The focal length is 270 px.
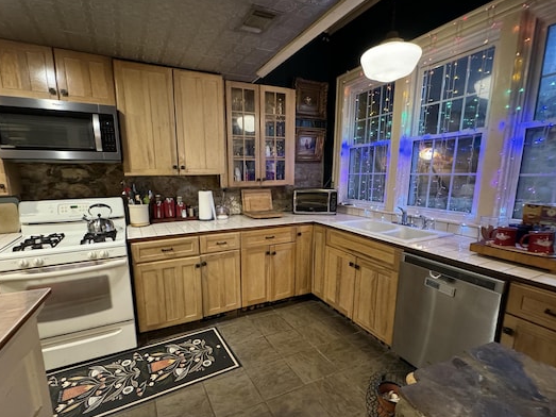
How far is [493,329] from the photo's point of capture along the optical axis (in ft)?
5.02

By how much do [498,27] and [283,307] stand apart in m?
2.86

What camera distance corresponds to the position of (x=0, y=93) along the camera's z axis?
1.87 metres

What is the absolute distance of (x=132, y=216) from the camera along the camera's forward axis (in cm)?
245

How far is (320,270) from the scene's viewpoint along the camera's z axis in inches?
112

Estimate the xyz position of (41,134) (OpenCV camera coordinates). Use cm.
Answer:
(-176, -54, 195)

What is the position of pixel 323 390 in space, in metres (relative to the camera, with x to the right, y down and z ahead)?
(0.30, 1.23, 1.80)

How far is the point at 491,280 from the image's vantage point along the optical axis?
1.54m

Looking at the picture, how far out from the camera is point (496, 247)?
5.55ft

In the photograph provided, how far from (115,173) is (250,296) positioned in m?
1.77

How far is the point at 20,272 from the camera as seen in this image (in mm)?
1649

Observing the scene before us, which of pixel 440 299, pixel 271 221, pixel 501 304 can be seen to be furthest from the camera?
pixel 271 221

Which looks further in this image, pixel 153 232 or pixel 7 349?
pixel 153 232

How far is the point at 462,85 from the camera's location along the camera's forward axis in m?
2.39

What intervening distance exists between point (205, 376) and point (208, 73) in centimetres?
259

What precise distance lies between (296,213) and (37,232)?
8.23ft

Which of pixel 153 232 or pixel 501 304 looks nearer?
pixel 501 304

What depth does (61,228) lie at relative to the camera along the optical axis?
7.19ft

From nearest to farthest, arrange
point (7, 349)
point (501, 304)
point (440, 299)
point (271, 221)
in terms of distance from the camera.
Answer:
point (7, 349) < point (501, 304) < point (440, 299) < point (271, 221)

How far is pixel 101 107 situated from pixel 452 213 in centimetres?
300

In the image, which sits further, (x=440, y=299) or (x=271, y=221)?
(x=271, y=221)

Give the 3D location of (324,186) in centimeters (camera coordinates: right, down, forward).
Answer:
(60, -28, 373)

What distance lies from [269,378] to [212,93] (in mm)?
2508
